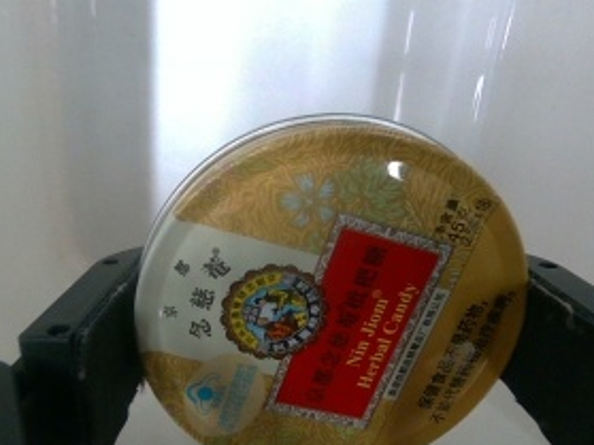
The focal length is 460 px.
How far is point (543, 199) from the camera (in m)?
0.184
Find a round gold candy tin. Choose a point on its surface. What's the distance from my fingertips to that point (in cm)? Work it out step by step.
Where the fingertips would meet: pixel (310, 282), depth ≈ 11.2 cm
Round gold candy tin: pixel (333, 288), depth ≈ 7.8 cm
Forward = object depth - fingertip depth = 7.8 - 11.2 = -3.4 cm
Right of the fingertips ≈ 0.1 cm
Down from the fingertips ≈ -0.1 cm
Total distance = √(forward² + right² + down²) = √((-3.4)² + 0.1² + (-0.1)²) = 3.4 cm
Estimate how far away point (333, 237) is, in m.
0.074
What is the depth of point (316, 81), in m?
0.162
